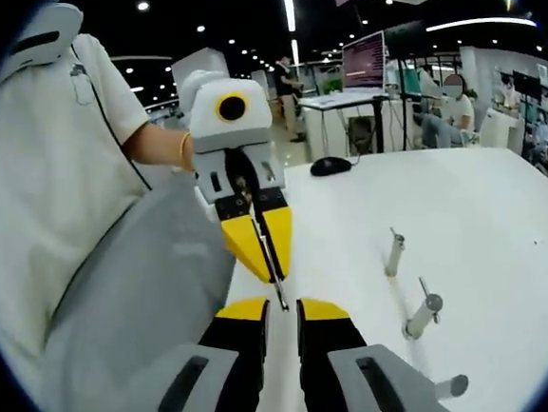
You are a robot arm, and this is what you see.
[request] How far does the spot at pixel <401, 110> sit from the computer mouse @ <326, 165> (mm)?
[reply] Around 1825 millimetres.
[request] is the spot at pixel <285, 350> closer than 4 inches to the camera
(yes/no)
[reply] no
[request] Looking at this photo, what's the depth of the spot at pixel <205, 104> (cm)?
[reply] 14.5 centimetres.
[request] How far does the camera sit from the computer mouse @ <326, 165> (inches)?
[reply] The computer mouse @ <326, 165> sits about 19.3 inches away.
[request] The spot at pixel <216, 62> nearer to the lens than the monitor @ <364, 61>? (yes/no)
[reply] no
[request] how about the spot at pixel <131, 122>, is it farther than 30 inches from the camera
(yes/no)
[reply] no
